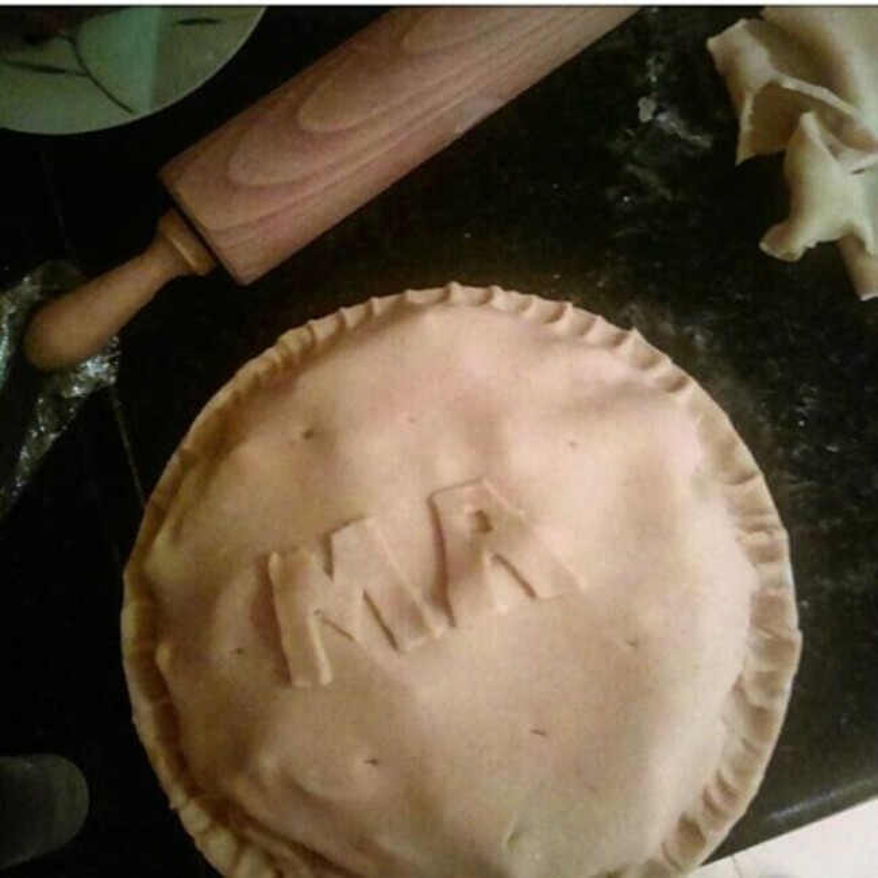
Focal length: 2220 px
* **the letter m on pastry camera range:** 30.1 inches
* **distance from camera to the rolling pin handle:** 34.1 inches
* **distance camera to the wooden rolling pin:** 33.9 inches
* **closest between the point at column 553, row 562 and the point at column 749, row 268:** the point at column 553, row 562
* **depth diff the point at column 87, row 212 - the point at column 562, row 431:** 5.3 inches
